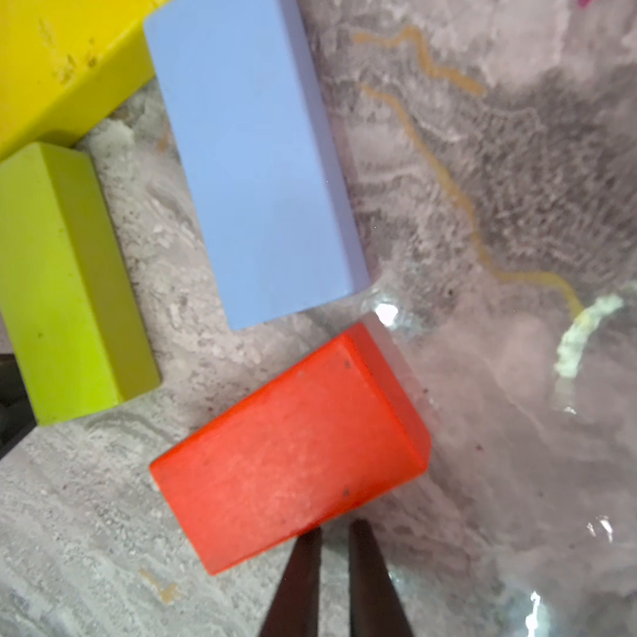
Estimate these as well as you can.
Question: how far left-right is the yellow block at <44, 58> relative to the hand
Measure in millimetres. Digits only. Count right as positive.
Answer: -64

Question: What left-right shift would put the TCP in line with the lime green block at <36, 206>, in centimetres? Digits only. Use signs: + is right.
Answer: -7.0

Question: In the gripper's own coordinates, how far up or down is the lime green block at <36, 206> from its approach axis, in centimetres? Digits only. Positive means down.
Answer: -6.8

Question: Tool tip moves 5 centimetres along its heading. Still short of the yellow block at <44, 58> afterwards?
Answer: No

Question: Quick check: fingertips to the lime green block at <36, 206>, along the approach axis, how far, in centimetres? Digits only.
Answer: 3.2

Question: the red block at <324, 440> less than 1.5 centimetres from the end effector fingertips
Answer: No

